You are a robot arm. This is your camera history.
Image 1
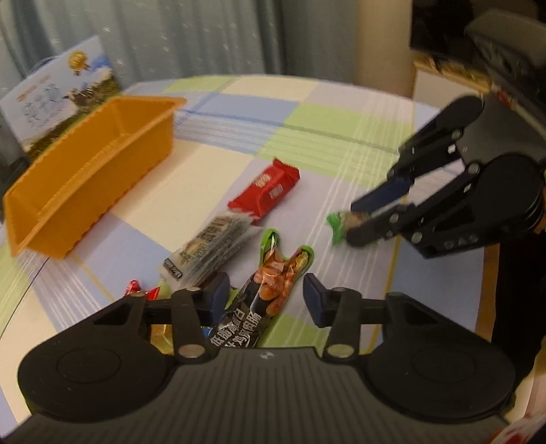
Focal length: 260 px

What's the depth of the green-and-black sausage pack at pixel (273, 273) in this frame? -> 0.165 m from the camera.
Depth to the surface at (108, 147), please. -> Maybe 0.364 m.
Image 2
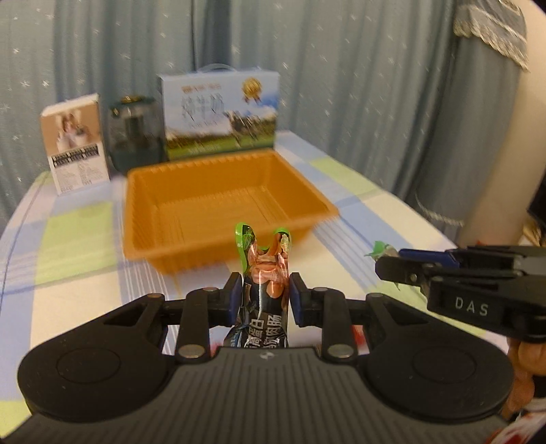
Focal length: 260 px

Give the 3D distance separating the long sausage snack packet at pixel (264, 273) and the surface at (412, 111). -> Just about 1.220 m.
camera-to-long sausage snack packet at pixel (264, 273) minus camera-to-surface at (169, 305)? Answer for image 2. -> The long sausage snack packet at pixel (264, 273) sits 0.048 m further back.
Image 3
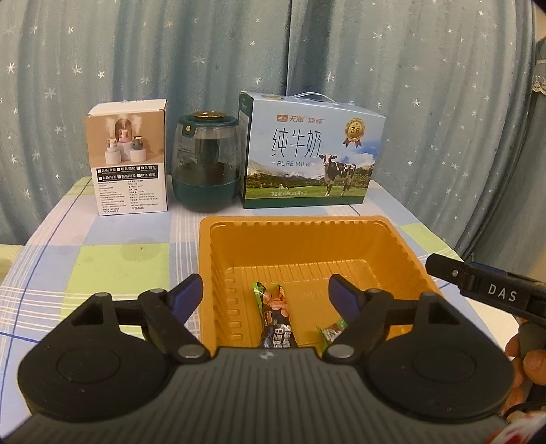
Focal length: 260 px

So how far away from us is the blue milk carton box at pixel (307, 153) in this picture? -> Close to 0.447 m.
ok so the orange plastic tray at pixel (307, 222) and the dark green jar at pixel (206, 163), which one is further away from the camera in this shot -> Probably the dark green jar.
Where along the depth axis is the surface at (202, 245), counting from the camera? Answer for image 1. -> 0.192 m, roughly.
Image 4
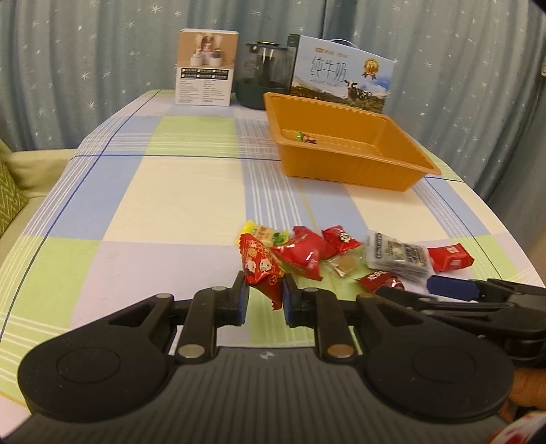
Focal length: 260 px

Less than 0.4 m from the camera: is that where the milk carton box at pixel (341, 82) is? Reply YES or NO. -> NO
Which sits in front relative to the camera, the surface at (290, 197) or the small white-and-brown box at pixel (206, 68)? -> The surface at (290, 197), by the look of it.
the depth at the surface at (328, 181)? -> I'd say 0.362 m.
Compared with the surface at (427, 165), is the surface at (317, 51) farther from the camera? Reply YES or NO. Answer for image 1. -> YES
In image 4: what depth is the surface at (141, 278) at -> The depth is 0.194 m.
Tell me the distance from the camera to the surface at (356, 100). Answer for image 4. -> Roughly 0.595 m from the viewpoint.
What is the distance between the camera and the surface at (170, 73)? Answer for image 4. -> Roughly 0.672 m from the viewpoint.
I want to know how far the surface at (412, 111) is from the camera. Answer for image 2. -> Around 0.992 m.
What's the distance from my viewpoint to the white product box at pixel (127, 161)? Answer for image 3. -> I'd estimate 0.363 m.
